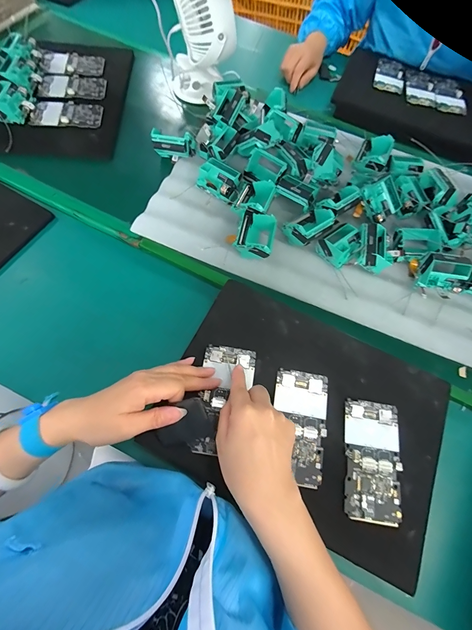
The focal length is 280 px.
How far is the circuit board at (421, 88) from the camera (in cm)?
65.4
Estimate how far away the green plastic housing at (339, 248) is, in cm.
47.3
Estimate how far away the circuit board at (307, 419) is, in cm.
34.7
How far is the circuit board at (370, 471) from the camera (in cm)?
34.9
